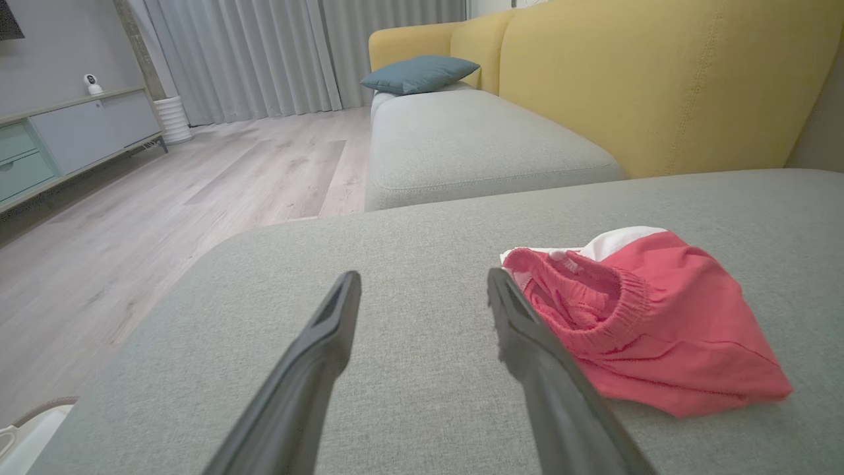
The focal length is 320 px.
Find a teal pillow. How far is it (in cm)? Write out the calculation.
Pixel: (418, 72)
Edge pixels: (361, 81), (479, 67)
Apparent span = √((479 − 361)² + (81 − 67)²) = 119 px
Physical span ≈ 64.9 cm
Distance from the camera = focal length × physical span ÷ apparent span = 320 × 64.9 ÷ 119 = 174.5 cm
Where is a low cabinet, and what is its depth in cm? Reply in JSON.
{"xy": [66, 138], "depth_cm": 169.8}
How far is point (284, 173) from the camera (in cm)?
183.2
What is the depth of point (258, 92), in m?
3.366
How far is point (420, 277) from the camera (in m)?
0.326
